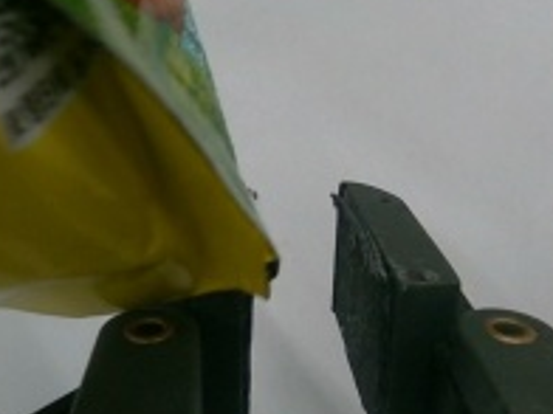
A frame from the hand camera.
Prompt: Give the 3D distance separating the surface at (272, 192) and the surface at (407, 237). Measure in cm. Answer in JSON.
Response: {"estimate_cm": 8.8}

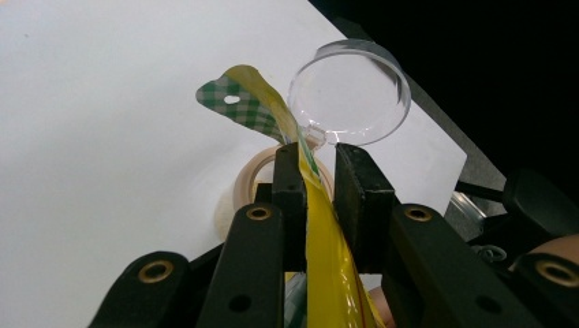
Prompt: Give the 3D distance separating the surface at (146, 146) and the surface at (280, 249). Measure in cm. Answer in JSON.
Response: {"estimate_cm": 25.3}

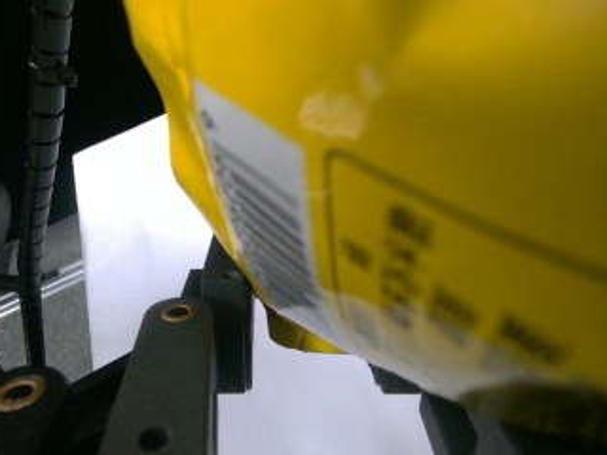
Prompt: Give the 3D distance separating the surface at (177, 319) and the surface at (120, 287). Measure in cm. Answer in JSON.
Response: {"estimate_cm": 20.4}

